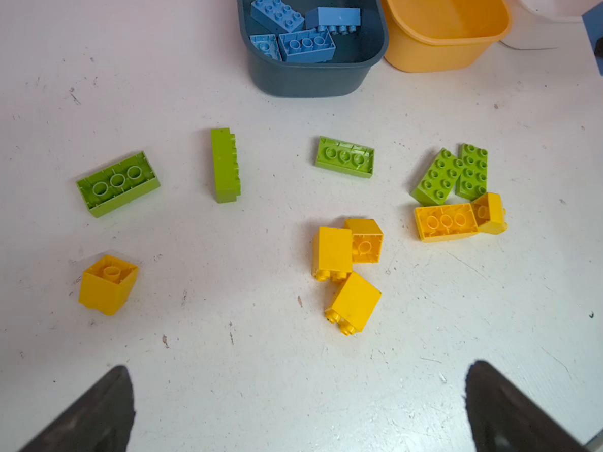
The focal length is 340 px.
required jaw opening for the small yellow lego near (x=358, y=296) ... 0.034 m.
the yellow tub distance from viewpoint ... 0.507 m.
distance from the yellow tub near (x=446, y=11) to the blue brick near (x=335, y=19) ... 0.207 m.
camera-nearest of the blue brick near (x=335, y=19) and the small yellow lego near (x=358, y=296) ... The small yellow lego.
